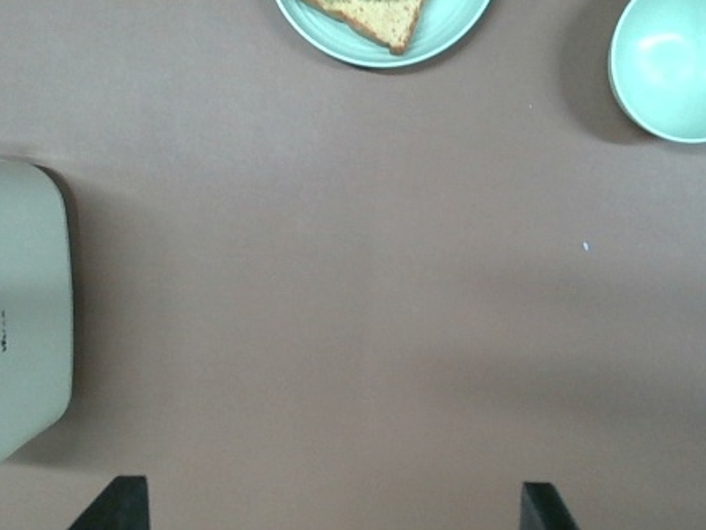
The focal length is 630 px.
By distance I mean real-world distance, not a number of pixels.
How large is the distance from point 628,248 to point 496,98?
0.588 feet

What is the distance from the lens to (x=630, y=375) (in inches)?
22.60

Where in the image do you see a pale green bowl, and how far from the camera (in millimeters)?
(698, 53), 520 millimeters

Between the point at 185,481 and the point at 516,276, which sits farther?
the point at 185,481

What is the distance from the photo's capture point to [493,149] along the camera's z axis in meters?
0.56

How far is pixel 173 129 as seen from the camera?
57.1 centimetres

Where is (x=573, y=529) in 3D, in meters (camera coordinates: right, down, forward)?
(0.044, 0.053, 0.124)

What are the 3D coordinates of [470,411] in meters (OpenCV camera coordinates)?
(0.111, 0.138, 0.589)

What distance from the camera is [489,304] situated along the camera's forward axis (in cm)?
57.4

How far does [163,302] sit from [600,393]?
1.366 feet

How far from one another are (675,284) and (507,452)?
21.9cm

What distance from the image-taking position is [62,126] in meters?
0.58

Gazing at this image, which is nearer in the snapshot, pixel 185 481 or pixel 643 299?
pixel 643 299

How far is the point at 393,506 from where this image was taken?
23.90 inches

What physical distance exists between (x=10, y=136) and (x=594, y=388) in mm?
583

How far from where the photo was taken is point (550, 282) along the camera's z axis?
1.862 ft

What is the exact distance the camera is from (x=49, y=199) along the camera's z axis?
55.1 cm
